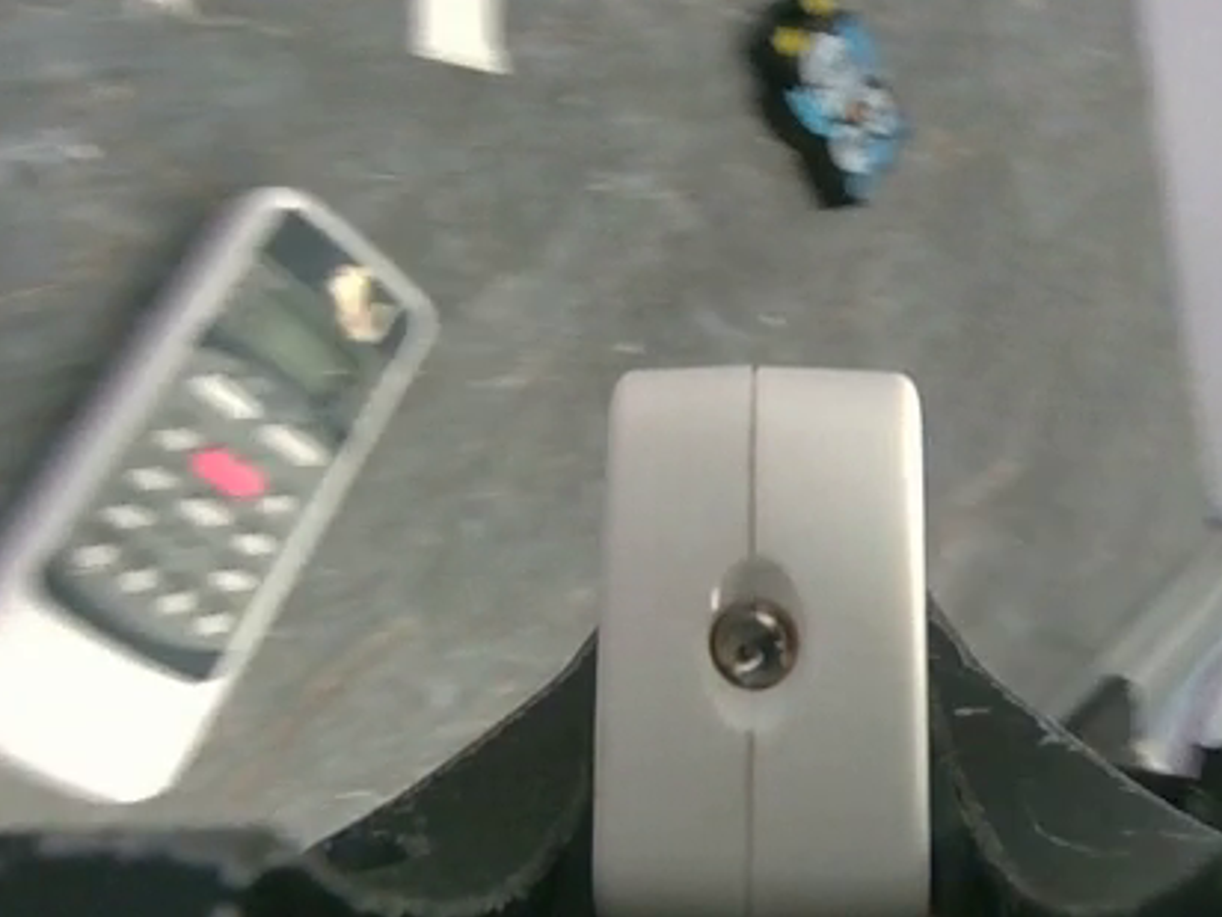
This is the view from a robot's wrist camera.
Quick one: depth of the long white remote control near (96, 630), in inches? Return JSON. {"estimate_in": 10.0}
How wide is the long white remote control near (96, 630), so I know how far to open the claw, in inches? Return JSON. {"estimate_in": 2.2}
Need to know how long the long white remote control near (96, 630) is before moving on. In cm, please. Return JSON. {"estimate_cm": 13.3}
